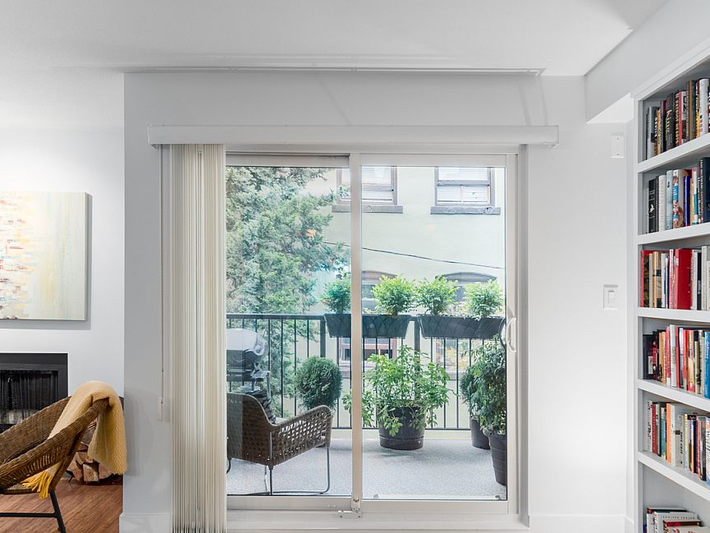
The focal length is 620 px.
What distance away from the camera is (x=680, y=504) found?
9.31 ft

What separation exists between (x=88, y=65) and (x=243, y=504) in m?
2.58

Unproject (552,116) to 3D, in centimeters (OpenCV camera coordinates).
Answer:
(111, -84, 353)

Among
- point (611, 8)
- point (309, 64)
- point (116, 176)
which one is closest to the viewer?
point (611, 8)

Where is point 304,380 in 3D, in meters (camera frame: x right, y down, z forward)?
(-0.30, 0.67, 3.61)

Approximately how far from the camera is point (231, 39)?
3.02 meters

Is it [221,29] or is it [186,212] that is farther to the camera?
[186,212]

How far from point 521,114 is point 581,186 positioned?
53 centimetres

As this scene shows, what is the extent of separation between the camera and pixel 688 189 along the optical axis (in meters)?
2.52

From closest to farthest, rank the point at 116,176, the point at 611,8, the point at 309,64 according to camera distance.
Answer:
the point at 611,8 < the point at 309,64 < the point at 116,176

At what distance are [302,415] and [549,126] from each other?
2153 mm

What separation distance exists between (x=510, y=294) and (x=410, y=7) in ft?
5.53

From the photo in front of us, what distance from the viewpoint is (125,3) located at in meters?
2.65

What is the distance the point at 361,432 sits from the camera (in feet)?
11.8

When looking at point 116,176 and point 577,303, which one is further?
point 116,176

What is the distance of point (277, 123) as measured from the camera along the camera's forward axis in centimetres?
350

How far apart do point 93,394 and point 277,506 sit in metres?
1.21

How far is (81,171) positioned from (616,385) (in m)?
3.98

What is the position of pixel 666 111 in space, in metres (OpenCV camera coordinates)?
(1.32, -0.66, 2.66)

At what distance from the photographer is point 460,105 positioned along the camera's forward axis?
352cm

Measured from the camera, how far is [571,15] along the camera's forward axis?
2.75 m

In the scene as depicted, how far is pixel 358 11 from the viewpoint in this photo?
2700 mm

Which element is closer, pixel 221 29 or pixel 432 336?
pixel 221 29
